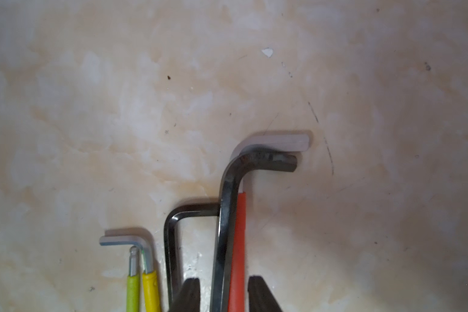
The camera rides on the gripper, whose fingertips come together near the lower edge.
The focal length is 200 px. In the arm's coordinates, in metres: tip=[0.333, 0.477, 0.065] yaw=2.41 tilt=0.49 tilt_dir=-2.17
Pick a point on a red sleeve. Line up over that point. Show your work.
Red sleeve: at (237, 266)
Where the gripper would land: (231, 266)
Offset right in the image ≈ 0.003 m
Offset up in the image ≈ -0.001 m
Image right, in the arm's axes = (cos(yaw), sin(yaw)) = (cos(2.41), sin(2.41)) = (-0.744, 0.668)
Image up, in the arm's axes = (-sin(yaw), cos(yaw)) = (-0.668, -0.744)
Move = offset right × image right + offset up × image up = 0.003 × (-0.744, 0.668) + (-0.001) × (-0.668, -0.744) = (-0.002, 0.003) m
Goal = tip + move = (0.333, 0.477) + (-0.002, 0.003) = (0.331, 0.480) m
Length of the move = √((-0.002)² + 0.003²) = 0.004 m
Lined up before moving (within 0.02 m)? 0.004 < 0.02, so yes
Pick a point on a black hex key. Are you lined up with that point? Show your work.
Black hex key: at (225, 219)
Where the gripper would land: (231, 266)
Offset right in the image ≈ -0.003 m
Offset up in the image ≈ 0.028 m
Image right, in the arm's axes = (cos(yaw), sin(yaw)) = (cos(2.41), sin(2.41)) = (-0.744, 0.668)
Image up, in the arm's axes = (-sin(yaw), cos(yaw)) = (-0.668, -0.744)
Move = offset right × image right + offset up × image up = -0.003 × (-0.744, 0.668) + 0.028 × (-0.668, -0.744) = (-0.016, -0.023) m
Goal = tip + move = (0.333, 0.477) + (-0.016, -0.023) = (0.317, 0.454) m
Length of the move = √((-0.016)² + (-0.023)²) = 0.028 m
Lined up (within 0.02 m)? 0.028 ≥ 0.02, so no
